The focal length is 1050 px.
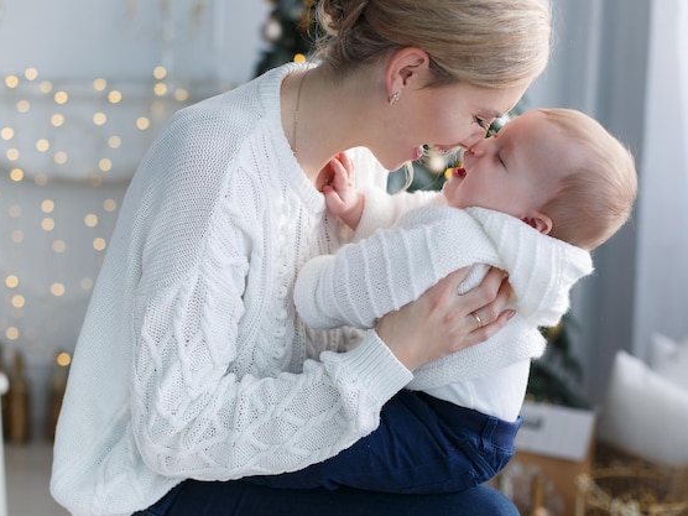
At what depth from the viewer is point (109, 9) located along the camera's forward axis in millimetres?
4318

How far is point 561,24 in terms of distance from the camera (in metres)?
3.86

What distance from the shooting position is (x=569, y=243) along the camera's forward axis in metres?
1.56

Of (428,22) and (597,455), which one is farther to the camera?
(597,455)

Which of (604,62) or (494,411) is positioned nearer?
(494,411)

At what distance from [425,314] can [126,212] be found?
45cm

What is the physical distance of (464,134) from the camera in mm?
1515

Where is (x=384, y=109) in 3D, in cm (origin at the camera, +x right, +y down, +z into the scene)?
(6, -21, 152)

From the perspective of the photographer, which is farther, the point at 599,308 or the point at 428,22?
the point at 599,308

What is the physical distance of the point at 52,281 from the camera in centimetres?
438

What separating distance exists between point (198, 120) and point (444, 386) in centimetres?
51

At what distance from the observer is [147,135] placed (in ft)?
14.2

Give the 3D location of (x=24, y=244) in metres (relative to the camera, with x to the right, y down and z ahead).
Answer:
(-1.33, -0.06, 4.34)

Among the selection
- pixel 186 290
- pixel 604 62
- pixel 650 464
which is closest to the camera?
pixel 186 290

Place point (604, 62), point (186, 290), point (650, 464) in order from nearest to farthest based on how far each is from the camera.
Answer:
1. point (186, 290)
2. point (650, 464)
3. point (604, 62)

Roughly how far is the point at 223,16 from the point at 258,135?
9.88 feet

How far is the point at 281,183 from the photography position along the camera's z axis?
4.96ft

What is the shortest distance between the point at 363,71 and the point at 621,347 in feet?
8.82

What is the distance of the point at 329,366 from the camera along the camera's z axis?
1.41 m

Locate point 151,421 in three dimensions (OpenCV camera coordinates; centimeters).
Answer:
(-25, 21, 138)

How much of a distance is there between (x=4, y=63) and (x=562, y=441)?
268 centimetres

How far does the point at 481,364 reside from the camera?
58.3 inches

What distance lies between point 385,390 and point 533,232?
31cm
